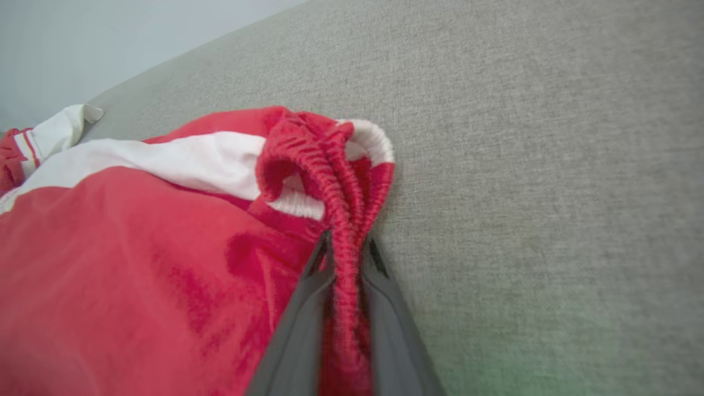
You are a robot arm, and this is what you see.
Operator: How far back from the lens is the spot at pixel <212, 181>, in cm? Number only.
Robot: 11.7
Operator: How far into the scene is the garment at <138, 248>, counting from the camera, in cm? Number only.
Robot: 10.6
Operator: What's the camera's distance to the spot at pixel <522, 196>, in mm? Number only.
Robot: 94
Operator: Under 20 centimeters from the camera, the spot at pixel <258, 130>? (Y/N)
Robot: Y.
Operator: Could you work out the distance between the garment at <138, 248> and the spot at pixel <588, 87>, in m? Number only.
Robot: 0.190
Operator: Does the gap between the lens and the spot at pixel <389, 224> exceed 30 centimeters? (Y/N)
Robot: N.
